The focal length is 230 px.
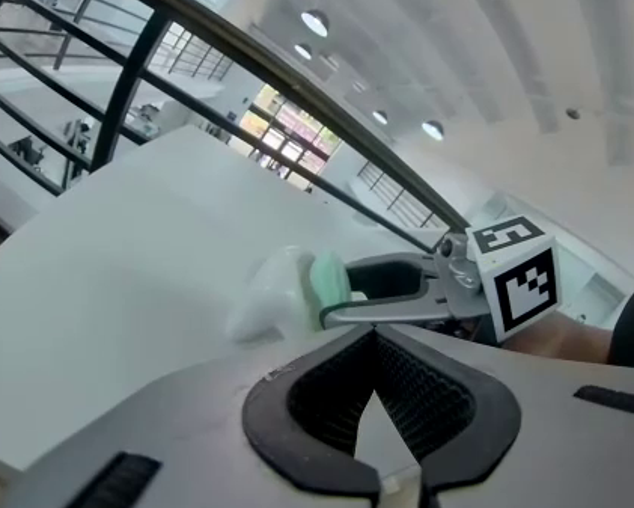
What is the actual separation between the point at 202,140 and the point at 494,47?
4.439 meters

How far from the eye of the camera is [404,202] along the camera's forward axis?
18.669 ft

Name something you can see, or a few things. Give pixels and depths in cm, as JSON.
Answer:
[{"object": "dish", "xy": [267, 291], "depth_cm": 19.2}, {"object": "soap", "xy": [330, 288], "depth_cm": 19.0}]

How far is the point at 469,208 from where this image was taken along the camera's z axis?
13.644 feet

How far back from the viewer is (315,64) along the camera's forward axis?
5018mm

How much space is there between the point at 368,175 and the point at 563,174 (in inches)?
217.31

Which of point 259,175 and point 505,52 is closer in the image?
point 259,175

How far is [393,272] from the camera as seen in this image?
0.229 m

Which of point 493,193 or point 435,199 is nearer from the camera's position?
point 435,199

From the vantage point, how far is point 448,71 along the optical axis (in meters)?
3.249

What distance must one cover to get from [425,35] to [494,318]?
16.980ft

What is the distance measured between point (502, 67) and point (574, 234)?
3.151m

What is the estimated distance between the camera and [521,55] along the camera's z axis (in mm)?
1697

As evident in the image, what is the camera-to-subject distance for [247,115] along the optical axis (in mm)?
5832

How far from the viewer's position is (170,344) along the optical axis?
0.165 metres

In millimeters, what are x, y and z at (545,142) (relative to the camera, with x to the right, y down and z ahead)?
(4359, -2036, 2655)

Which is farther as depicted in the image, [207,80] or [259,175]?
[207,80]

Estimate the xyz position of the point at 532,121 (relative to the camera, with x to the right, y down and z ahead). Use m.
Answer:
(4.100, -2.480, 2.676)
